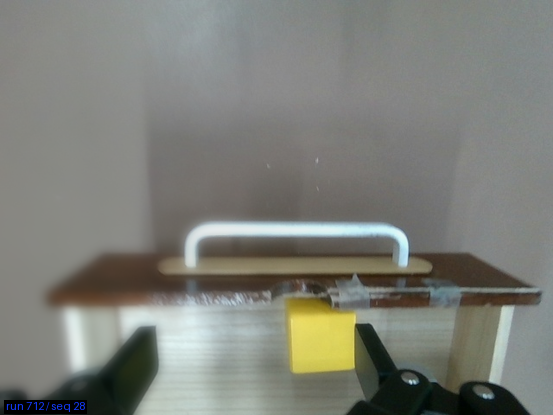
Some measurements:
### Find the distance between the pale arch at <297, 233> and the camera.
9.6 in

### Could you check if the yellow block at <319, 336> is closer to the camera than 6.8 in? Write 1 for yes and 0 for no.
0

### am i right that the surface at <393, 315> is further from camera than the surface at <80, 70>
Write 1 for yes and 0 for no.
0

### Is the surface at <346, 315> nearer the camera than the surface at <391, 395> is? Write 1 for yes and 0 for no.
0

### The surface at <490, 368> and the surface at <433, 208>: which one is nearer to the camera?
the surface at <490, 368>

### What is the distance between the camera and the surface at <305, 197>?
15.1 in

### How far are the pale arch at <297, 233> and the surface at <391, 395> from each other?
6.0 in

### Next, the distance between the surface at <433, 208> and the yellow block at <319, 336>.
9.4 in

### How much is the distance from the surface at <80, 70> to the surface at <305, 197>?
10.6 in

